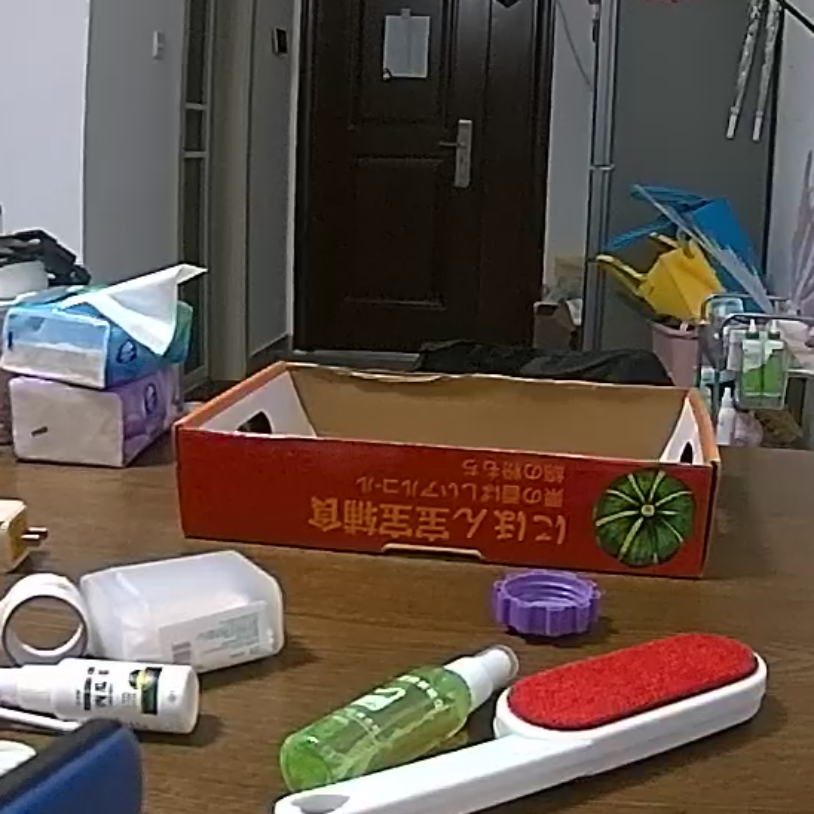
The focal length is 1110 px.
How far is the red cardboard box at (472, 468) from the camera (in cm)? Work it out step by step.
Physical size ≈ 32.4 cm
Edges: (176, 449), (714, 485)
Size in pixels = √((714 - 176)² + (485 - 449)²) = 539 px
Distance from the camera = focal length × physical size / size in pixels = 1110 × 32.4 / 539 = 66.7 cm
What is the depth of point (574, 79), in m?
4.826
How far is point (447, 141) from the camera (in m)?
4.935
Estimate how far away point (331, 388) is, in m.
0.875
